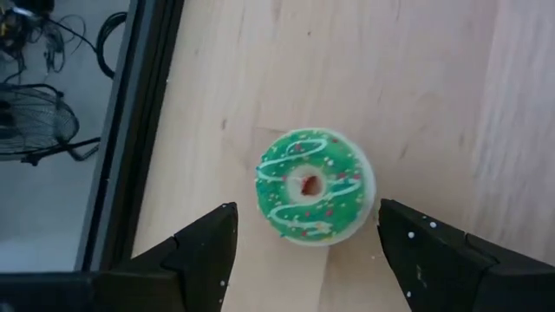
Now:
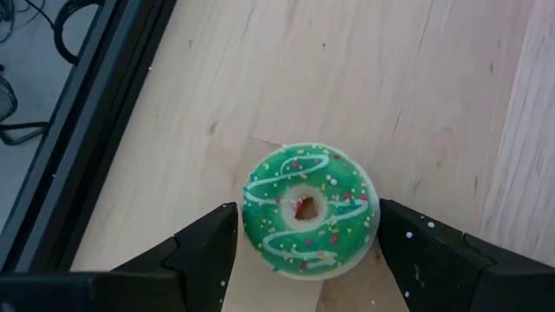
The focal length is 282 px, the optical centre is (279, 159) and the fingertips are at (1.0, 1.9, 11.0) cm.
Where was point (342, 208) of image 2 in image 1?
[337, 186]
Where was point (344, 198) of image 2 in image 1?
[339, 178]
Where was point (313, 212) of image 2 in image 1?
[317, 188]
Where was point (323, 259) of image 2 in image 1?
[319, 229]
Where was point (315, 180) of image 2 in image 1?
[315, 161]
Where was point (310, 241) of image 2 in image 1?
[309, 213]
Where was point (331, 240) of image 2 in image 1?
[327, 213]
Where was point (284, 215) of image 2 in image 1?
[289, 190]
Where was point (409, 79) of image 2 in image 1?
[390, 52]
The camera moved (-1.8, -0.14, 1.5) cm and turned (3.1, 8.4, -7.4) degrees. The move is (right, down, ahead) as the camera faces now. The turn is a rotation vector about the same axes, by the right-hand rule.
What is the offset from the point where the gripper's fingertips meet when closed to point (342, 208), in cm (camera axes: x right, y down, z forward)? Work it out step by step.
In image 1: (337, 186)
Lens distortion: small
Without the rotation = (337, 186) rotated by (-3.1, -8.4, 7.4) degrees = (290, 205)
Disparity in x = 290 − 342 = -52 px
Pixels from centre = 290 − 279 = 11 px
Depth = (focal length × move right − pixels from centre × move ahead) / disparity = (282 × (-1.8) − 11 × 1.5) / (-52) = (-507.6 − 16.5) / (-52) = -524.1 / (-52) = 10.1 cm
Right of the camera = (x − centre x) × depth / focal length = (342 − 279) × 10.1 / 282 = 2.3 cm
Down from the camera = (y − centre y) × depth / focal length = (208 − 159) × 10.1 / 282 = 1.8 cm
Offset = (right, down, depth) − fingertips = (2.3, 1.8, 10.1) − (1.0, 1.9, 11.0) = (1.3, -0.1, -0.9) cm
Between the fingers? yes
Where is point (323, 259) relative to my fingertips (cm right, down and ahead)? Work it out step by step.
In image 1: (319, 229)
Lens distortion: small
Without the rotation = (319, 229) rotated by (-3.1, -8.4, 7.4) degrees = (267, 247)
Disparity in x = 267 − 323 = -56 px
Pixels from centre = 267 − 279 = -12 px
Depth = (focal length × move right − pixels from centre × move ahead) / disparity = (282 × (-1.8) − (-12) × 1.5) / (-56) = (-507.6 − (-18)) / (-56) = -489.6 / (-56) = 8.7 cm
Right of the camera = (x − centre x) × depth / focal length = (323 − 279) × 8.7 / 282 = 1.4 cm
Down from the camera = (y − centre y) × depth / focal length = (259 − 159) × 8.7 / 282 = 3.1 cm
Offset = (right, down, depth) − fingertips = (1.4, 3.1, 8.7) − (1.0, 1.9, 11.0) = (0.4, 1.2, -2.3) cm
Between the fingers? yes
